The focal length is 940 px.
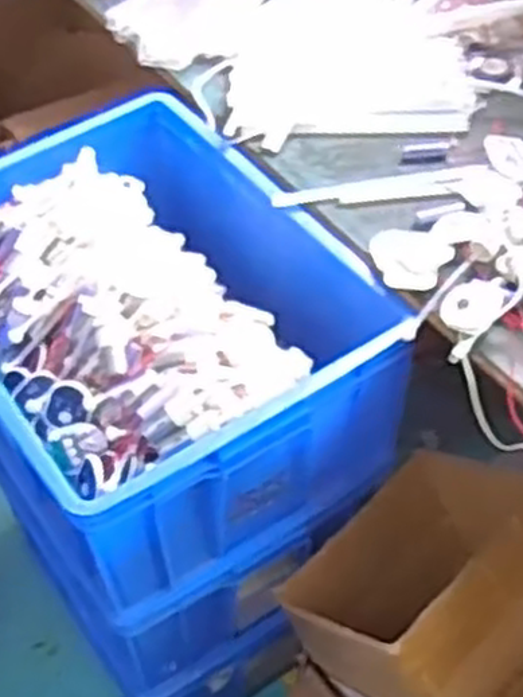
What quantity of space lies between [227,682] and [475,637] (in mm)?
478

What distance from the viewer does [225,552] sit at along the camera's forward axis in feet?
3.449

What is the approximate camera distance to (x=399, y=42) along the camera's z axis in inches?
49.60

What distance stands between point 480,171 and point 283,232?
238 mm

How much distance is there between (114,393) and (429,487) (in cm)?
50.0

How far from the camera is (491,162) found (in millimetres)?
1099

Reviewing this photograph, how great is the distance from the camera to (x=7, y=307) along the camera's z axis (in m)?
1.056

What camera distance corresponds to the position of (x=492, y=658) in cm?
100.4

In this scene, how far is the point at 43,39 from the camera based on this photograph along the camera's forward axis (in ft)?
7.539

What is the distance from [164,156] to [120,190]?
0.128 meters

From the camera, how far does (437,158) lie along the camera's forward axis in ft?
3.775

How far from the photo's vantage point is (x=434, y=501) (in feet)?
4.162

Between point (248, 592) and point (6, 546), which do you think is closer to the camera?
point (248, 592)

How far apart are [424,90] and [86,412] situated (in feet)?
1.943

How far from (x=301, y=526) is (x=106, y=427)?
30.1 cm

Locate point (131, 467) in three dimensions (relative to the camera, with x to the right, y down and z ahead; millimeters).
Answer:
(-131, 121, 925)

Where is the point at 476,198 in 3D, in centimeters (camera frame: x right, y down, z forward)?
(23.4, -16.1, 106.7)

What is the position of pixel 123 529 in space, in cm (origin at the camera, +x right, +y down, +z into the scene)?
(-13.6, 17.9, 90.1)

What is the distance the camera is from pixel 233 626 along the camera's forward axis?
3.995 ft
